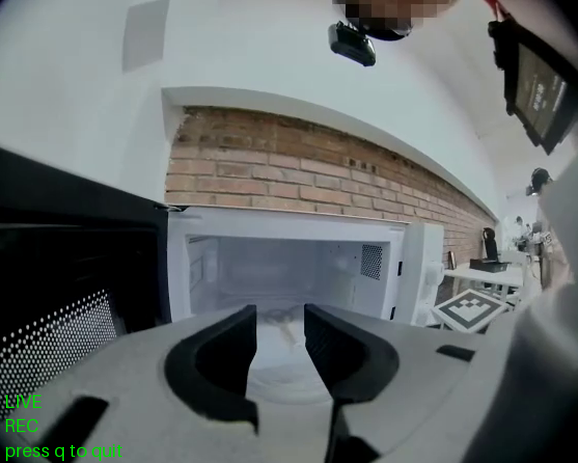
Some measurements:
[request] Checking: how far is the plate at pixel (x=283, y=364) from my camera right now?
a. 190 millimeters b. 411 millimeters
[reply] a
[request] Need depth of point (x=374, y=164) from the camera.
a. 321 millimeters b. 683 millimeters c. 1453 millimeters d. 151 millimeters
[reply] b
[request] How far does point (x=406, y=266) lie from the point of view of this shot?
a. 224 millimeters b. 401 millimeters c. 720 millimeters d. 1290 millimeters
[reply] a
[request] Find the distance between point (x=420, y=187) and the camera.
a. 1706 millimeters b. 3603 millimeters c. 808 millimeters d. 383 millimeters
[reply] c
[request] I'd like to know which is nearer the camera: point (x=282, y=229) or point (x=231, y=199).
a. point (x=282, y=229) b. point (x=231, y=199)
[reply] a
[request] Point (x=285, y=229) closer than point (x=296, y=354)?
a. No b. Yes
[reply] b
